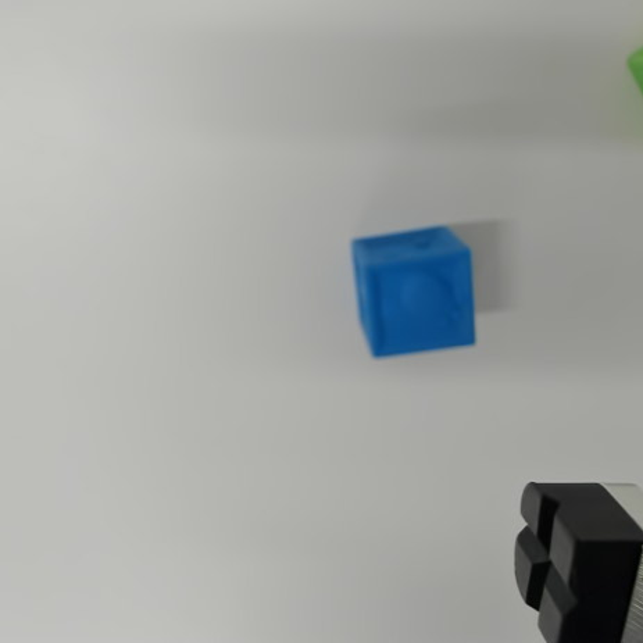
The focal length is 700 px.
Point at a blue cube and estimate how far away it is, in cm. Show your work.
Pixel: (413, 274)
Endpoints: (359, 297), (470, 283)
Size in pixels = √((470 − 359)² + (297 − 283)²) = 112 px
Physical size ≈ 5.7 cm
Depth = focal length × physical size ÷ size in pixels = 700 × 5.7 ÷ 112 = 35.6 cm
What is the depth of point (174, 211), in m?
0.404
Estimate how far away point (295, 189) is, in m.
0.399
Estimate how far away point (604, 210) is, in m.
0.400
